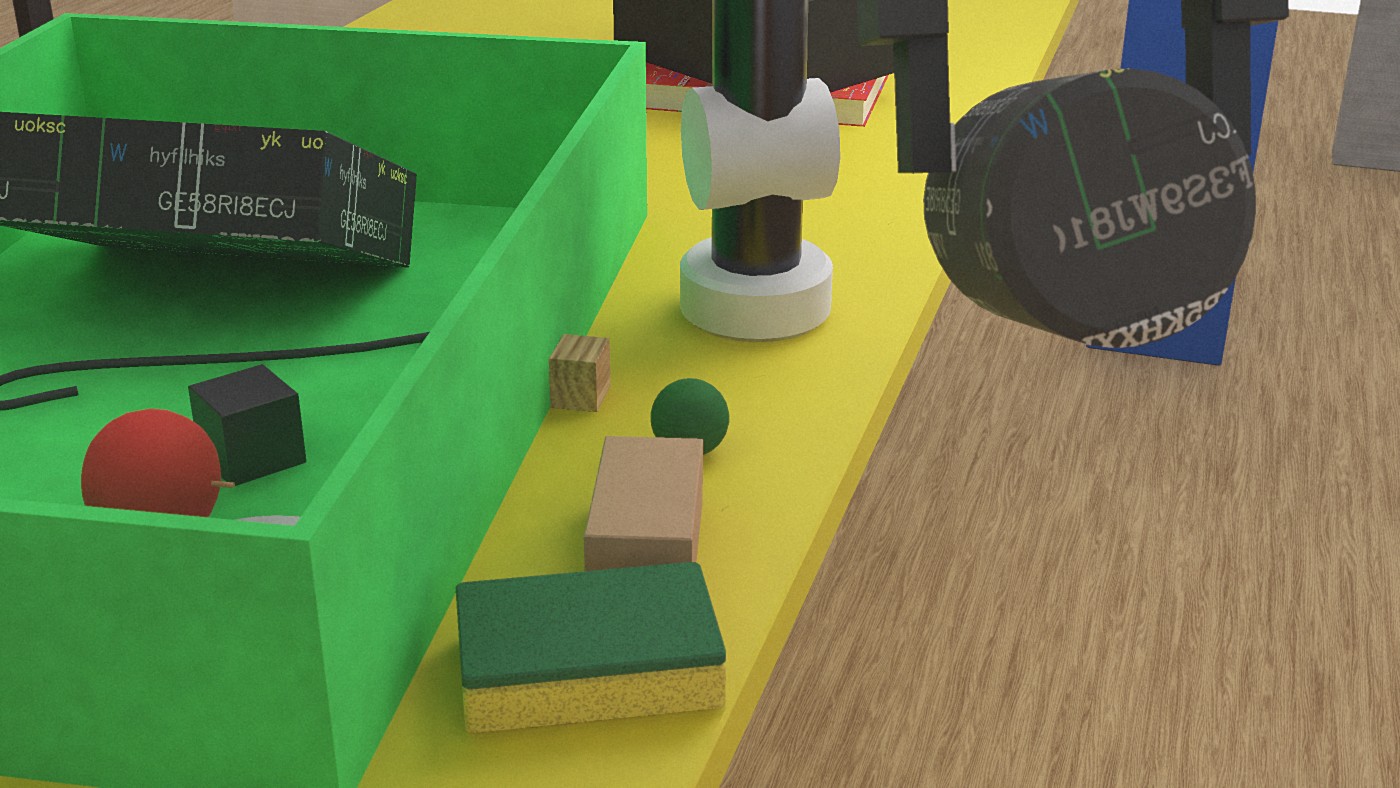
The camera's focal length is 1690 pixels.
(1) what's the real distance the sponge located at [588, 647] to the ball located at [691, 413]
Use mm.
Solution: about 193 millimetres
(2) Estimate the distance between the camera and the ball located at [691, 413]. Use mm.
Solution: about 831 millimetres
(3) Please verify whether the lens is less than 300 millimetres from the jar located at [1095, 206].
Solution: no
